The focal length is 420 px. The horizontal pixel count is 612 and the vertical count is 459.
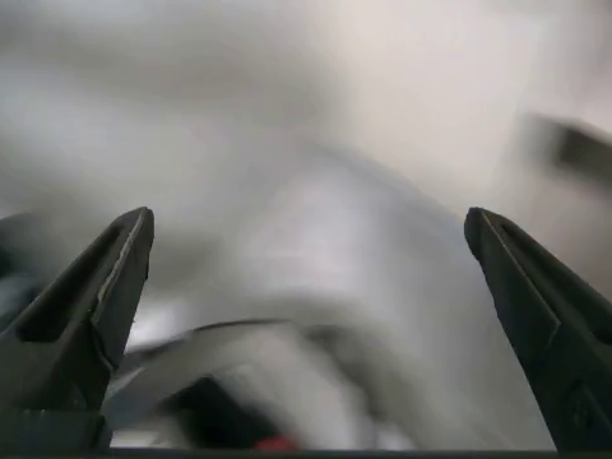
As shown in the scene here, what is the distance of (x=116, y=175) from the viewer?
65.5 cm

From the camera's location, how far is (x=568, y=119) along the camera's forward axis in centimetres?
43.2

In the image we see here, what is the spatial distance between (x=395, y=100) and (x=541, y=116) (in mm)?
208

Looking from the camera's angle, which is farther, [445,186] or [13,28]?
[445,186]

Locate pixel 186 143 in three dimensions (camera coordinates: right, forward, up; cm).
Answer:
(-20.2, 70.0, 14.6)

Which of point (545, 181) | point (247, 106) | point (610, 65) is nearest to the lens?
point (610, 65)

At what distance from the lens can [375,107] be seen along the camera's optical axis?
665 millimetres

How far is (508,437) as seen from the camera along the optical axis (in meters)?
0.677

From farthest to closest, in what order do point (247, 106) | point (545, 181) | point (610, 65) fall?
point (247, 106), point (545, 181), point (610, 65)

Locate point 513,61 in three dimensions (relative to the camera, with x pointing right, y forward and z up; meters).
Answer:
(0.211, 0.436, 0.171)

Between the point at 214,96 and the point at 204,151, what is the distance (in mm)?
100

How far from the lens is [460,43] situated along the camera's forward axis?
466mm

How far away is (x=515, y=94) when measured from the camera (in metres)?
0.461

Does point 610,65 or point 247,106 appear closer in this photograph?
point 610,65

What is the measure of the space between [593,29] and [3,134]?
2.173 ft

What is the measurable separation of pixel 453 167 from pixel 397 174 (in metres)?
0.144

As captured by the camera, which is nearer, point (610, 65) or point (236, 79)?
point (610, 65)

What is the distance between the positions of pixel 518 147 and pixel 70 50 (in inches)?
22.14

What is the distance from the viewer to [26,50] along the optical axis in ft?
1.594

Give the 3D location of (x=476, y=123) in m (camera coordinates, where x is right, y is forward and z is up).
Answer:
(0.212, 0.532, 0.133)

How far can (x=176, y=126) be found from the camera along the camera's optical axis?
668 millimetres

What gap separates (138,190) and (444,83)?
500mm

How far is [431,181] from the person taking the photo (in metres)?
0.697
